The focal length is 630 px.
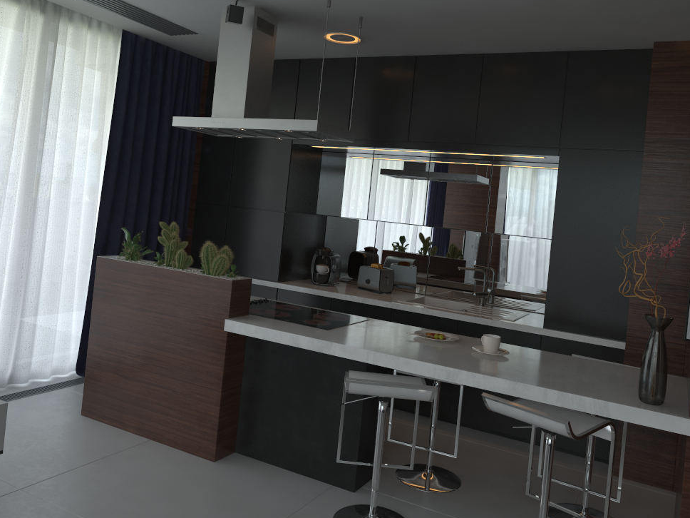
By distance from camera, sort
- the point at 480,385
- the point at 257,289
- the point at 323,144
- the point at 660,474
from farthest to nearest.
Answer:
1. the point at 257,289
2. the point at 323,144
3. the point at 660,474
4. the point at 480,385

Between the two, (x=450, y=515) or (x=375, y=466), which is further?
(x=450, y=515)

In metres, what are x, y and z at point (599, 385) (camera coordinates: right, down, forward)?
(1.07, 0.53, 2.72)

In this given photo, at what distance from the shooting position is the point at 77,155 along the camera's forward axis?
4474mm

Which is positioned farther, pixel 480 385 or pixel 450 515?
pixel 450 515

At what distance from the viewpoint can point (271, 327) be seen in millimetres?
3242

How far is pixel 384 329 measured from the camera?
3490 millimetres

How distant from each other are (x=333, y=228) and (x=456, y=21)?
7.90 ft

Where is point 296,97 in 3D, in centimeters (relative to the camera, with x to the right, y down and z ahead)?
(-38, -129, 493)

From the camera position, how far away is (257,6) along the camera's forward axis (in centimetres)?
366

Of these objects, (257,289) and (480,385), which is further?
(257,289)

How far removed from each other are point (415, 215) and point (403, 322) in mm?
924

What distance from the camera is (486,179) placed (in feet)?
15.5

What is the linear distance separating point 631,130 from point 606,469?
204 cm

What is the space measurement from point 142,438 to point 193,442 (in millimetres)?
359

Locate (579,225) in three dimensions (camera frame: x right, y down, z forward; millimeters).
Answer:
(1480, -210, 3966)

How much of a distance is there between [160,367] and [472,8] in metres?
2.64

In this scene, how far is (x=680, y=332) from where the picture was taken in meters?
3.61

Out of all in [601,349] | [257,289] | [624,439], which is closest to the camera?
[624,439]

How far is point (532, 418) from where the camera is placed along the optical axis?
2487 millimetres

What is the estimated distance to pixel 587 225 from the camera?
395cm

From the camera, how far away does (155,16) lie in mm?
4072

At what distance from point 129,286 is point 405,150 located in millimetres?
2160
